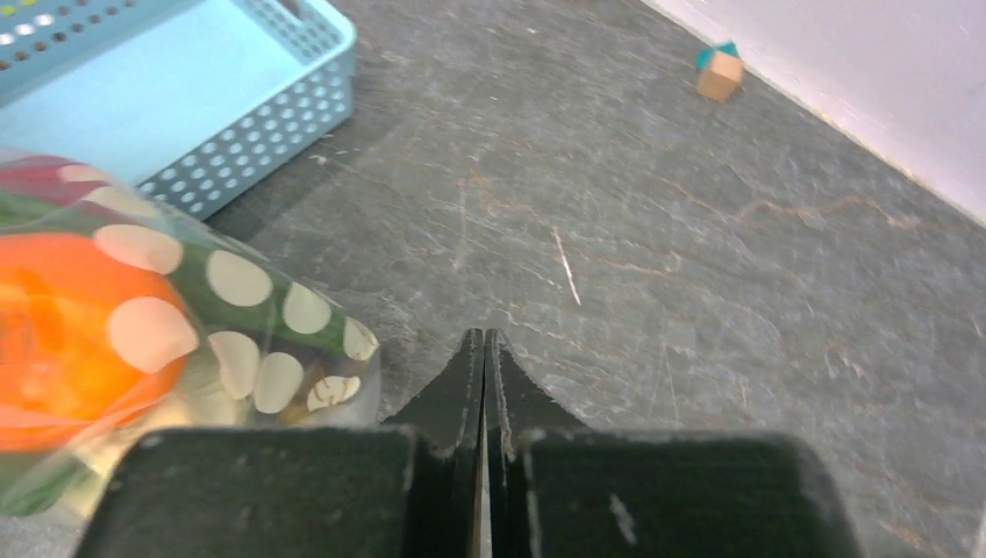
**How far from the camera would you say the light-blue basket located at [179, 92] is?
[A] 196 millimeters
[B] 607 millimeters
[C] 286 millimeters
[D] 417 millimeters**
[D]

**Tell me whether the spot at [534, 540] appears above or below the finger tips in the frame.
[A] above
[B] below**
[B]

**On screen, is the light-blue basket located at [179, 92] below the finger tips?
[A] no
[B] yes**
[A]

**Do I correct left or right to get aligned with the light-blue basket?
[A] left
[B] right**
[A]

